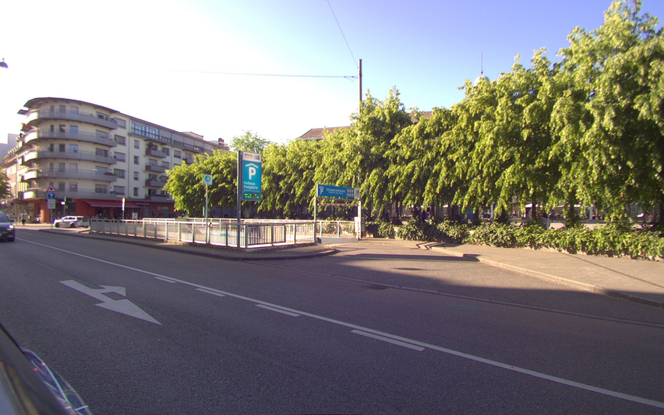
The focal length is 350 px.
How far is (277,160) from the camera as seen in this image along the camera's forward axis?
27904 millimetres

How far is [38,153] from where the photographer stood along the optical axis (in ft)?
166

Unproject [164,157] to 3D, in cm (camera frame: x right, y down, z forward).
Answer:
(-3161, -919, 6733)

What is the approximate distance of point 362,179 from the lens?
2108cm

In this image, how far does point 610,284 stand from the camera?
7.33 meters

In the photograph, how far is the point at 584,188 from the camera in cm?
1091

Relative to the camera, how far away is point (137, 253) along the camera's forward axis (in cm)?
1422

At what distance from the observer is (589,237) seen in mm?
11724

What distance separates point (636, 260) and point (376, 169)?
11498 mm

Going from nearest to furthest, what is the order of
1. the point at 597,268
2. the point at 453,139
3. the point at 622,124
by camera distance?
the point at 597,268 → the point at 622,124 → the point at 453,139

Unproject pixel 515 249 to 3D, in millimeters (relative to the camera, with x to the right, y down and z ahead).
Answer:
(7390, 1660, 13549)

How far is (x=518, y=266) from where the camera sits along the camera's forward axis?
9706 millimetres

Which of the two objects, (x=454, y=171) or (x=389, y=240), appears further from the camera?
(x=389, y=240)

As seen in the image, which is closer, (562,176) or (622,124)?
(622,124)

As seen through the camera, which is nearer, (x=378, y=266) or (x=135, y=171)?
(x=378, y=266)

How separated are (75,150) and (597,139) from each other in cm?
6288

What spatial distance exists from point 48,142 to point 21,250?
47472 mm

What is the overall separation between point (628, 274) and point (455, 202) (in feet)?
25.7

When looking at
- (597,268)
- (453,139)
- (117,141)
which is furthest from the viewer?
(117,141)

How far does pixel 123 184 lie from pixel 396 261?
61133mm

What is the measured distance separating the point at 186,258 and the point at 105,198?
51941 millimetres

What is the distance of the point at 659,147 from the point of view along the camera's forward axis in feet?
32.5

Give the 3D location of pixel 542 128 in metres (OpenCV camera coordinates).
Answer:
(8.05, -2.83, 12.88)
